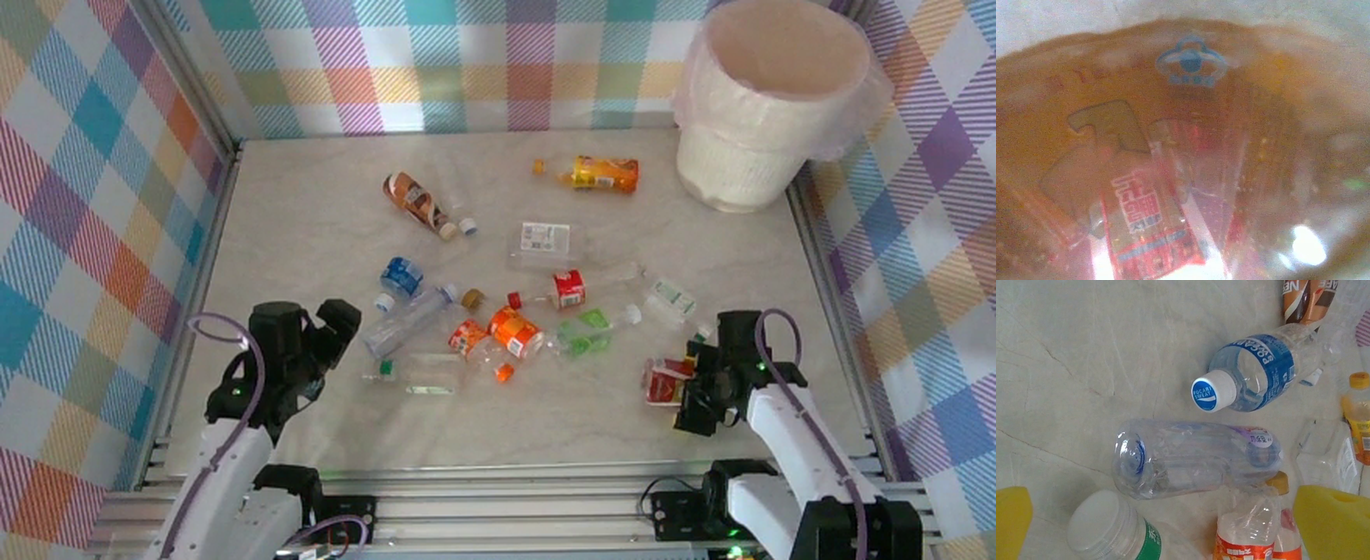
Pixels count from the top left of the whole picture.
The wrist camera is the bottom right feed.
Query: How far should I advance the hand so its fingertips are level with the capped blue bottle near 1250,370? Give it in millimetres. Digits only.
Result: 129
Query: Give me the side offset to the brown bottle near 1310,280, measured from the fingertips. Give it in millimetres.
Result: right: 172
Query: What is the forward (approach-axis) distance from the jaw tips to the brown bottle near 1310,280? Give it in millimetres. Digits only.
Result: 259
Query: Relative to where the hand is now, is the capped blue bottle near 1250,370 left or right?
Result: right
